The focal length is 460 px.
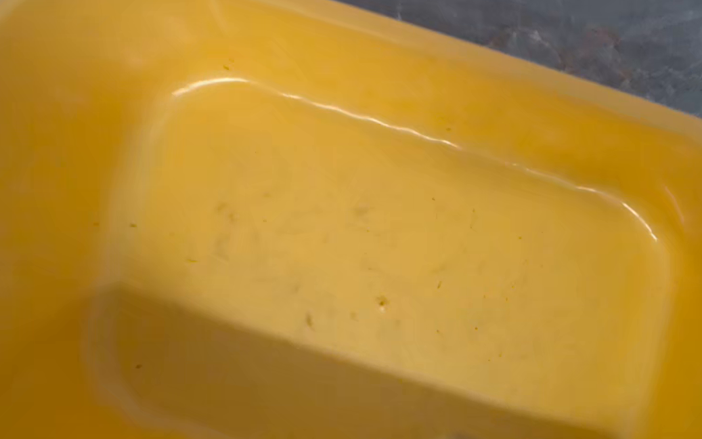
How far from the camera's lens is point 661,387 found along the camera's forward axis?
158 mm

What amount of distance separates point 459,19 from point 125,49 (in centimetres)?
12.2

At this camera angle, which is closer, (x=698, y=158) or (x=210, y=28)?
(x=698, y=158)

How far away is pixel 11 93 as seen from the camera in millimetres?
159

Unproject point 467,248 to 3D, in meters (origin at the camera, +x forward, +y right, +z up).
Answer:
(0.174, 0.047, -0.011)

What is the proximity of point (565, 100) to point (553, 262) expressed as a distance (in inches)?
2.71

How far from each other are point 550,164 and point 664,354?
84 millimetres

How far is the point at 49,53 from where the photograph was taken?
0.528 ft

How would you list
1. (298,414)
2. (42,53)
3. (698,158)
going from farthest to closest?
(298,414)
(42,53)
(698,158)

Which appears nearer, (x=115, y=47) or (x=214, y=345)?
(x=115, y=47)

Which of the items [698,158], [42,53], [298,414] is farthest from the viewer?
[298,414]

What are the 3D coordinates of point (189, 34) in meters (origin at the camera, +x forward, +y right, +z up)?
(0.176, -0.054, 0.061)

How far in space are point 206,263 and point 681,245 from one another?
189 millimetres

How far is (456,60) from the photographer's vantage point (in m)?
0.124

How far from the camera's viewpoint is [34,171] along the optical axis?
17.4 cm

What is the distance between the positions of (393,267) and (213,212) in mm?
75

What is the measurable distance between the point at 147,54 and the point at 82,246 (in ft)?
0.238

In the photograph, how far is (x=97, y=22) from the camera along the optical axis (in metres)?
0.162

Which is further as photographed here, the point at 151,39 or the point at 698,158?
the point at 151,39

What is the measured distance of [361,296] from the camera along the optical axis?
0.184 m

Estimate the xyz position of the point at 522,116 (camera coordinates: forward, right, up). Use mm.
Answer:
(144, 58, 32)

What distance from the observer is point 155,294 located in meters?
0.203

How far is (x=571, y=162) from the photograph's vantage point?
0.162m
